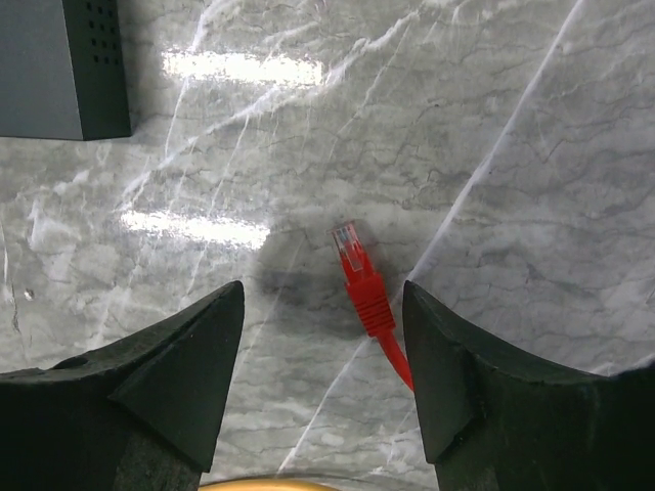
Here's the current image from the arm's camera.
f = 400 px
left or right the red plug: Right
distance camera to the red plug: 5.8 in
